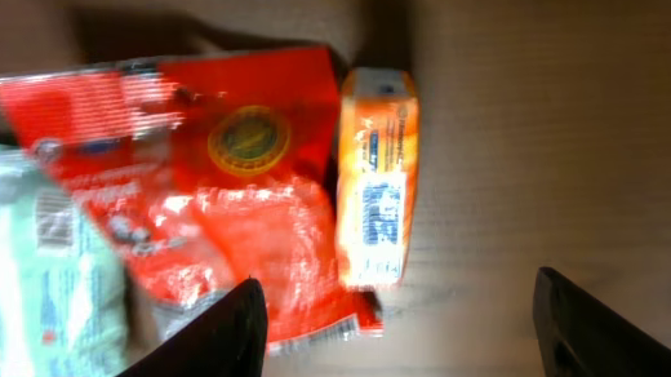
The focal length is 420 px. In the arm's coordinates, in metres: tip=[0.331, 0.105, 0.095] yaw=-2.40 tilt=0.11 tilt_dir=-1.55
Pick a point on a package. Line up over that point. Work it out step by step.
Package: at (381, 106)
Spot straight below the gripper: (379, 205)
Offset right in the picture ≈ 0.000 m
Offset up in the picture ≈ 0.034 m
Picture right, in the arm's axes = (cos(yaw), sin(yaw)) = (cos(-2.40), sin(-2.40)) = (-0.737, -0.675)
Picture up, in the arm's axes = (-sin(yaw), cos(yaw)) = (0.675, -0.737)
Move = offset right × picture right + offset up × picture up = 0.000 × (-0.737, -0.675) + 0.034 × (0.675, -0.737) = (0.023, -0.025) m
Target = tip + move = (0.331, 0.105) + (0.023, -0.025) = (0.354, 0.080) m
Length of the move = √(0.023² + (-0.025)²) = 0.034 m
Lined up before the move (within 0.02 m)? 0.034 ≥ 0.02, so no
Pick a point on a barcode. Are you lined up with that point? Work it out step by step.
Barcode: at (53, 204)
Spot straight below the gripper: (379, 205)
Offset right in the picture ≈ -0.136 m
Offset up in the picture ≈ -0.015 m
Picture right, in the arm's axes = (cos(yaw), sin(yaw)) = (cos(-2.40), sin(-2.40)) = (-0.737, -0.675)
Picture up, in the arm's axes = (-sin(yaw), cos(yaw)) = (0.675, -0.737)
Move = offset right × picture right + offset up × picture up = -0.136 × (-0.737, -0.675) + (-0.015) × (0.675, -0.737) = (0.090, 0.103) m
Target = tip + move = (0.331, 0.105) + (0.090, 0.103) = (0.421, 0.208) m
Length of the move = √(0.090² + 0.103²) = 0.137 m
Lined up (within 0.02 m)? 0.137 ≥ 0.02, so no
